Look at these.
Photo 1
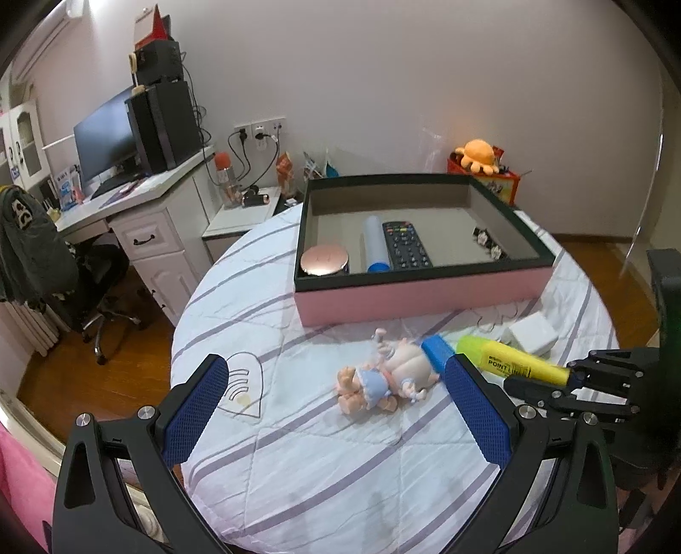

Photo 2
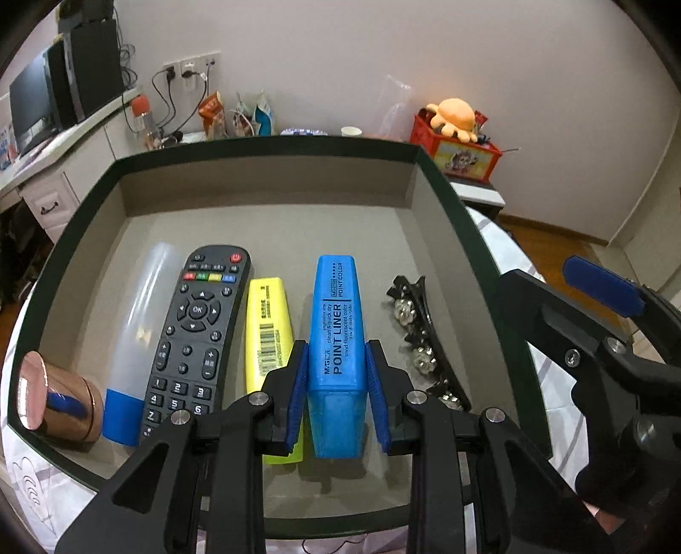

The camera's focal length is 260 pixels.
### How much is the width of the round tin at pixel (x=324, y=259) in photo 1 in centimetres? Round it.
4 centimeters.

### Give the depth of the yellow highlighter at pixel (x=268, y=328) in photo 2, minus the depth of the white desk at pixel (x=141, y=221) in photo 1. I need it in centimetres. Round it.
-60 centimeters.

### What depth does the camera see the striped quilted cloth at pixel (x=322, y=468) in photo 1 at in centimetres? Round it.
15 centimeters.

